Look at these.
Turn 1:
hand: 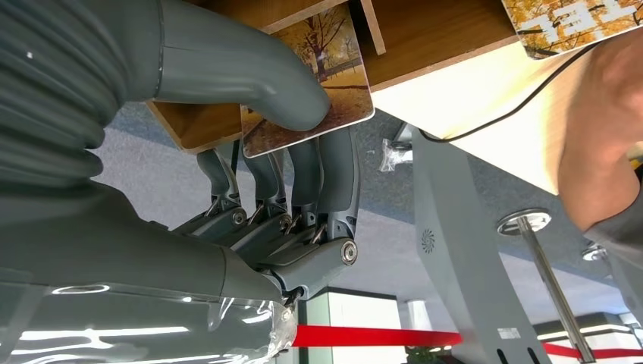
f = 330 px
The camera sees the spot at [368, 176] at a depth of 180.1 centimetres.
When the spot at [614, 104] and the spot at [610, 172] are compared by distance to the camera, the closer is the spot at [614, 104].
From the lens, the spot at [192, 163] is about 160.5 centimetres away.
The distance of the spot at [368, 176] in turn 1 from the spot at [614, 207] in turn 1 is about 140.8 centimetres.
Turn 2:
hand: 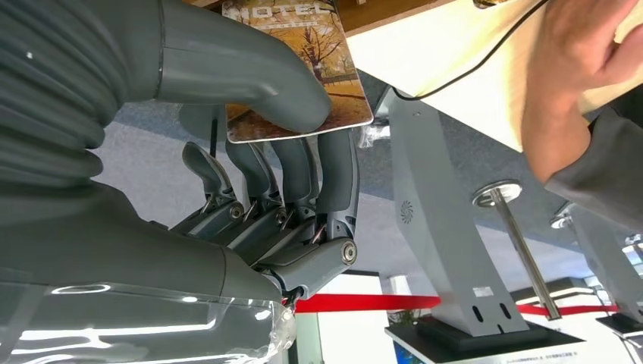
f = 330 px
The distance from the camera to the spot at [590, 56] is 27.6 centimetres.
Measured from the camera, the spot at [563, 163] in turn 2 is 44.6 centimetres away.
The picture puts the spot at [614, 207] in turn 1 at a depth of 40.0 centimetres.
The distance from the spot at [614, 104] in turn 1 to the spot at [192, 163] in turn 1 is 159.9 centimetres.
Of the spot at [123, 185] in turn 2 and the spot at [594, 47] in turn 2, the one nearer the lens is the spot at [594, 47] in turn 2.
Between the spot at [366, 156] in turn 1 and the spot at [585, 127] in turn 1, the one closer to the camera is the spot at [585, 127] in turn 1.
